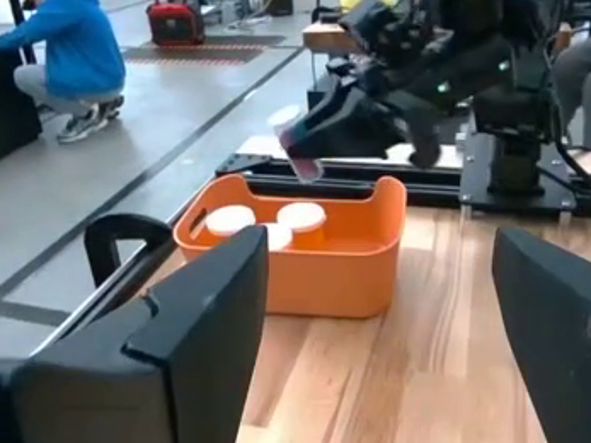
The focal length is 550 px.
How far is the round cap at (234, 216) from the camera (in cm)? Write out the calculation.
Actual size: about 4.2 cm
Opposite edges: (209, 229), (249, 209)
Size in the image = sqrt((249 - 209)^2 + (229 - 209)^2) = 45 px
Distance = focal length * actual size / size in the image = 550 * 4.2 / 45 = 51.3 cm
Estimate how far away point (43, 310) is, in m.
1.82
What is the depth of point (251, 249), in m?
0.09
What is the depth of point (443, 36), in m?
0.41
